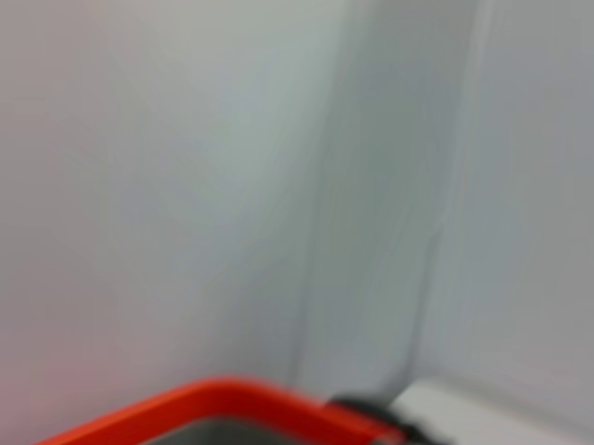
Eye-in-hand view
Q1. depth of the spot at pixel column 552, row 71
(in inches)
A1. The depth is 30.0 in.

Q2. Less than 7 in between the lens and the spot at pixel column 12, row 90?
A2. no

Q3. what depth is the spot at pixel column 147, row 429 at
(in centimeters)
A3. It's 36.4 cm away.

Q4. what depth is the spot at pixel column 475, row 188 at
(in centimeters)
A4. Maybe 83.3 cm.

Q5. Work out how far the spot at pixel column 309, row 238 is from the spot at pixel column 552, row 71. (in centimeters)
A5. Estimated: 43.1 cm.

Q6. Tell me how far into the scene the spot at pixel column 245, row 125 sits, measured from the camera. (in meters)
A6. Roughly 0.430 m from the viewpoint.

